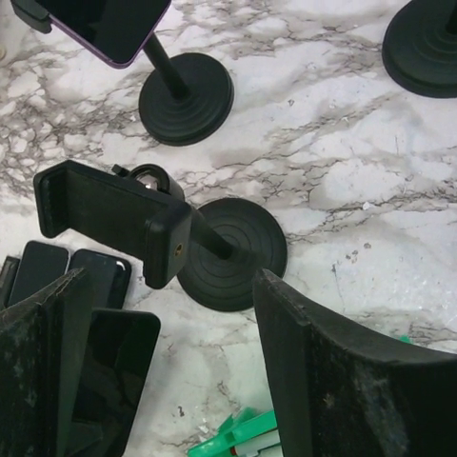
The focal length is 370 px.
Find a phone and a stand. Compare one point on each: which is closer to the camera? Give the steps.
Phone: pixel (113, 29), depth ~ 24.9 cm
Stand: pixel (186, 102), depth ~ 41.3 cm
Depths: 24.9 < 41.3
Answer: phone
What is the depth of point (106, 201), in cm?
16.9
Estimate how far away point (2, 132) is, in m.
0.526
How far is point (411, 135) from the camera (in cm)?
34.1
